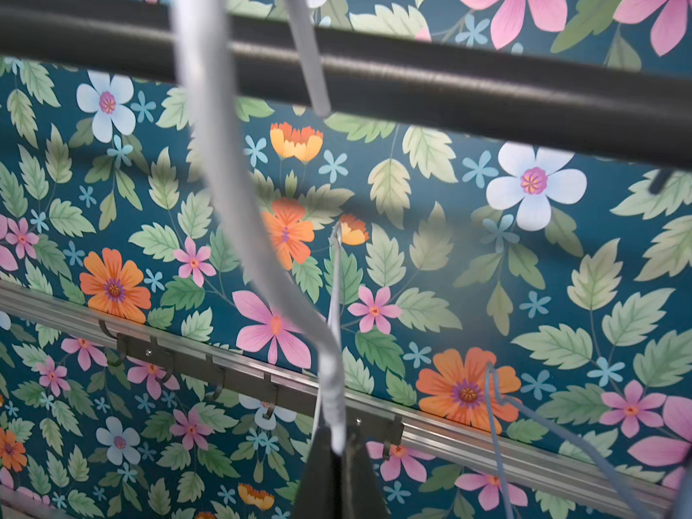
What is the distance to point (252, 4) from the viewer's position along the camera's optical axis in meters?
0.337

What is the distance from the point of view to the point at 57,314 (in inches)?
18.07

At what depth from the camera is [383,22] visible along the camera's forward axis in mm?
323

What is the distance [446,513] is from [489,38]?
0.517 metres

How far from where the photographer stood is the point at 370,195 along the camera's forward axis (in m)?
0.364

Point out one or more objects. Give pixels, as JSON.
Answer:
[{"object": "bare white hanger", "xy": [209, 122]}]

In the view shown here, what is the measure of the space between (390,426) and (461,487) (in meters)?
0.131

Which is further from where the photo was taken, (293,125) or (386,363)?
(386,363)

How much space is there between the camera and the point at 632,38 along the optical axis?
291 mm

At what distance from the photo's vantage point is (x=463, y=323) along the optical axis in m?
0.377

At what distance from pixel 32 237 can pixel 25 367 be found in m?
0.228

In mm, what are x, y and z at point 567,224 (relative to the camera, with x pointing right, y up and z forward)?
(213, 32, 332)

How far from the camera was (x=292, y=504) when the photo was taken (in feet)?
0.219

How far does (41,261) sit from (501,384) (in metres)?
0.662

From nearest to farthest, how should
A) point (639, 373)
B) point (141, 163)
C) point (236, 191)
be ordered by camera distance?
point (236, 191) < point (639, 373) < point (141, 163)

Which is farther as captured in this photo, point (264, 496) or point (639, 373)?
point (264, 496)

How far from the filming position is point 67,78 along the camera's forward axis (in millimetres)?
396

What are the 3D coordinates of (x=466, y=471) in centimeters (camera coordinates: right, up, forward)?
(14.8, -24.4, 41.9)
